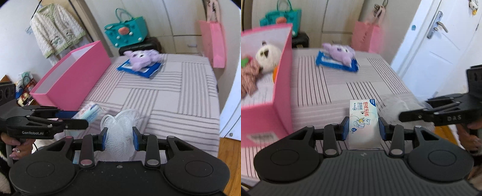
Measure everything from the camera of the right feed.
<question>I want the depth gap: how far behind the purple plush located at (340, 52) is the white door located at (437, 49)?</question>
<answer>15.2 in</answer>
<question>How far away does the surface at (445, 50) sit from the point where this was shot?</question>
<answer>28.3 in</answer>
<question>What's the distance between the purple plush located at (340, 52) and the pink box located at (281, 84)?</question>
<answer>8.3 in</answer>
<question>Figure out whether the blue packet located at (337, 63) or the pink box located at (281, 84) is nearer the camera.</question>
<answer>the pink box</answer>
